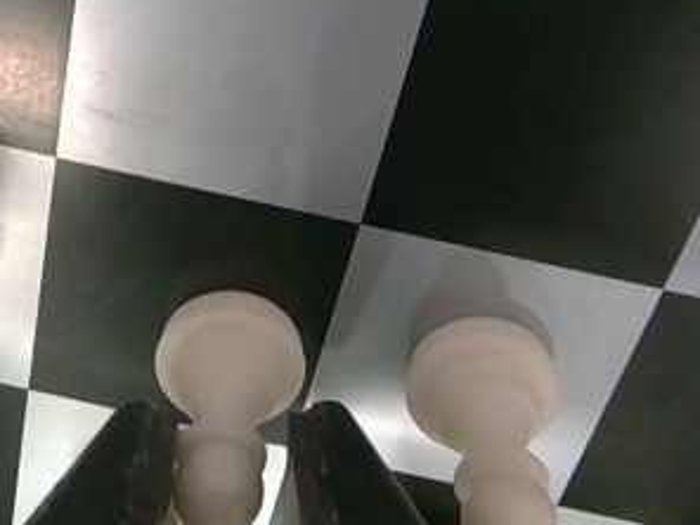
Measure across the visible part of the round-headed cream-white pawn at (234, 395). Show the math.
Actual size: about 2.2 cm
Edge pixels: (220, 294), (252, 519)
Apparent size = sqrt((252 - 220)^2 + (519 - 294)^2) = 227 px
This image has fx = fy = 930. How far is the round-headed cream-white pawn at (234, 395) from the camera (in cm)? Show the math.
Distance from the camera = focal length * actual size / apparent size = 930 * 2.2 / 227 = 9.0 cm
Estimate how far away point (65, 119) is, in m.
0.092
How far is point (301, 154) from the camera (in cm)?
9.1
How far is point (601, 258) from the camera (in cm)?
9.2
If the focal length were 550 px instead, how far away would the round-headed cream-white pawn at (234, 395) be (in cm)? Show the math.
Distance from the camera = focal length * actual size / apparent size = 550 * 2.2 / 227 = 5.3 cm
